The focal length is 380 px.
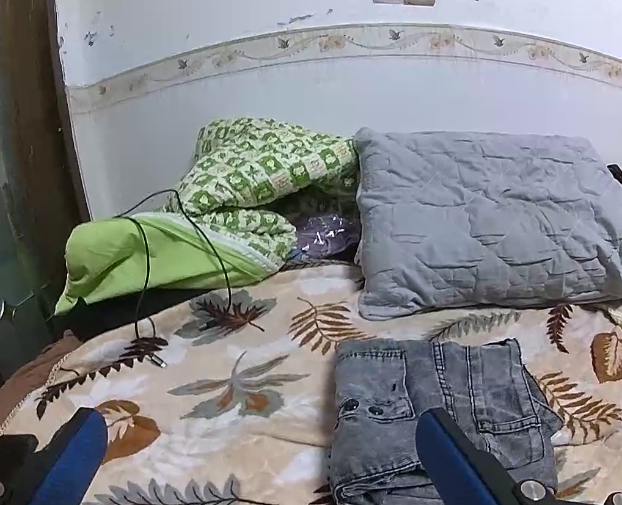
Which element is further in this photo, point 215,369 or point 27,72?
point 27,72

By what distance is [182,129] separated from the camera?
1043 millimetres

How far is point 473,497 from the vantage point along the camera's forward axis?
0.228 ft

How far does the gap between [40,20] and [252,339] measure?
118.4cm

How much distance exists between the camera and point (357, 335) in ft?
1.81

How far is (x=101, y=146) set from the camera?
1082mm

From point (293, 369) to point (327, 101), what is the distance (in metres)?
0.76

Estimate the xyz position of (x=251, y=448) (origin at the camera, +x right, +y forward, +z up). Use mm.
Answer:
(-56, 334, -194)

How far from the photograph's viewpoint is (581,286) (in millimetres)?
544

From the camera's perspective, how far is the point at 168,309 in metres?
0.56

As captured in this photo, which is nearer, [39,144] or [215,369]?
[215,369]

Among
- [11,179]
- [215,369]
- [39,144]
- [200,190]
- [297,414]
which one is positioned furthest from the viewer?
[39,144]

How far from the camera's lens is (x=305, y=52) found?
0.94 m

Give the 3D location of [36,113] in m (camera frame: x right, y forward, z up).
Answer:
(-0.778, 0.836, 0.451)

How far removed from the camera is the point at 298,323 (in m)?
0.59

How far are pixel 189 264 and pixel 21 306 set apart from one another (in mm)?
613

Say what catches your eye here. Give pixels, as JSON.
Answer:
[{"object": "thin black cable", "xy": [147, 263]}]

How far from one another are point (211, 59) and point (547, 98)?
0.97m
